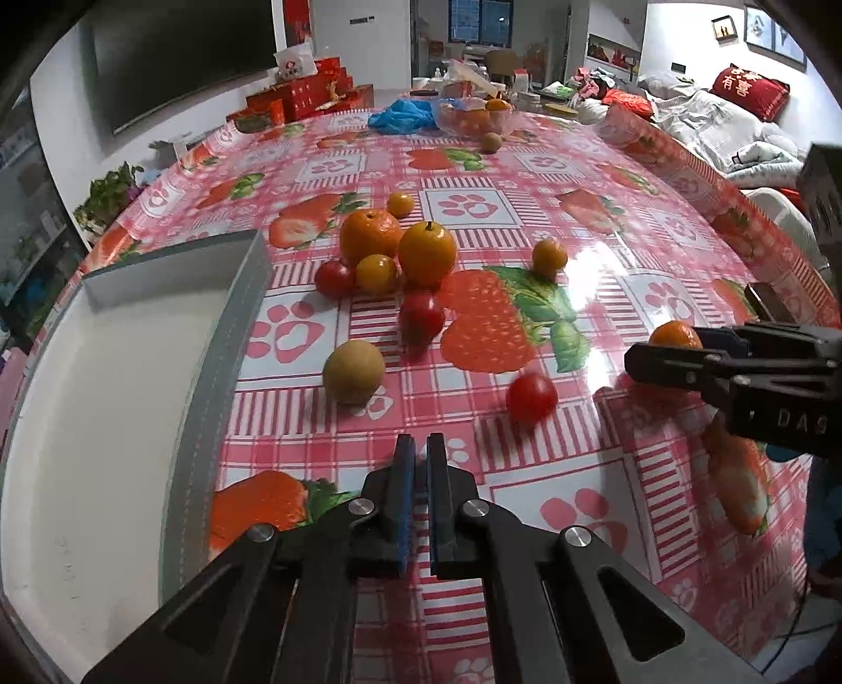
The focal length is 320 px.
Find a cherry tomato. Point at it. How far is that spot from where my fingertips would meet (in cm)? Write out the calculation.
Where the fingertips would meet: pixel (423, 444), depth: about 13.1 cm
Cherry tomato: pixel (533, 398), depth: about 12.3 cm
Ahead = object depth - fingertip depth = 12.3 - 13.1 = -0.8 cm
Right of the fingertips: about 4.4 cm
Down from the fingertips: about -2.0 cm
Distance = sqrt(ahead^2 + right^2 + down^2) = sqrt((-0.8)^2 + 4.4^2 + (-2.0)^2) = 4.9 cm
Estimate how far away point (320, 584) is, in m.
0.051
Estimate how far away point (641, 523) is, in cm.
10.6
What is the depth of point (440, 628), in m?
0.089
